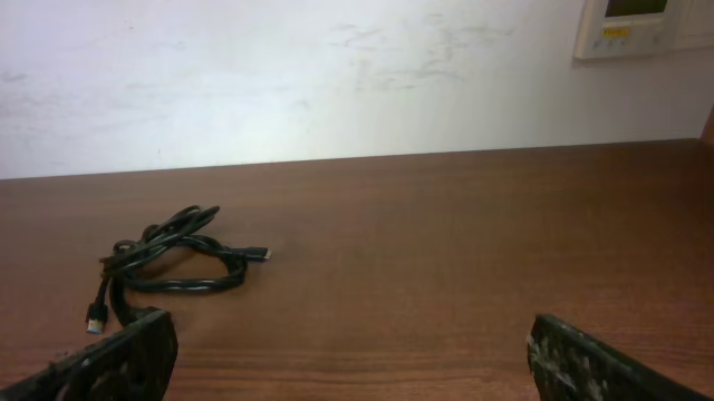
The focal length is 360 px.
Tell me the sideways offset of the plug at pixel [97, 311] relative to the end effector. Use a full sentence. Compared with the fingertips, the plug at pixel [97, 311] sits off to the side by 240 mm to the left.
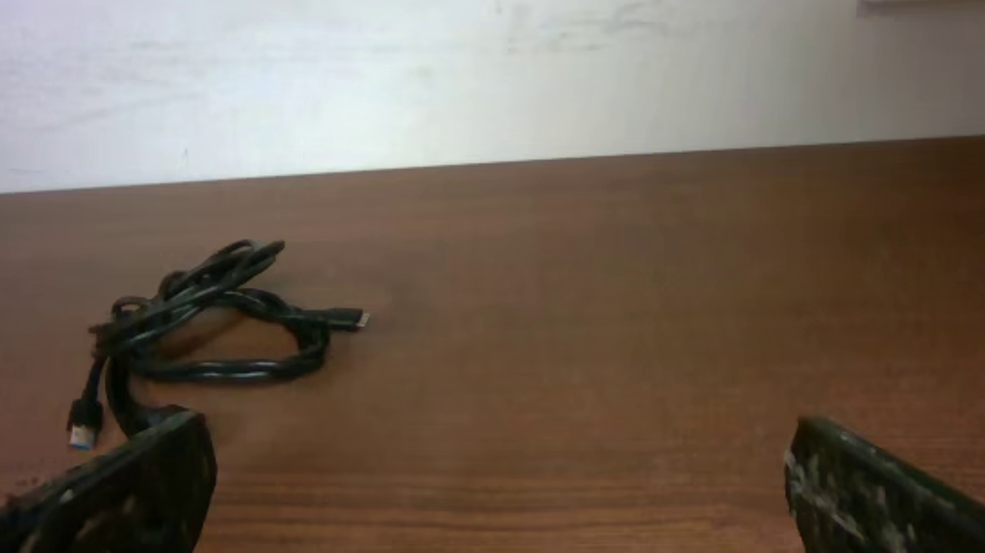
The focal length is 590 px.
Tell me the sideways offset of the plug at pixel [86, 412] relative to the end effector. Use a full sentence. Compared with the fingertips, the plug at pixel [86, 412] sits off to the side by 240 mm to the left.
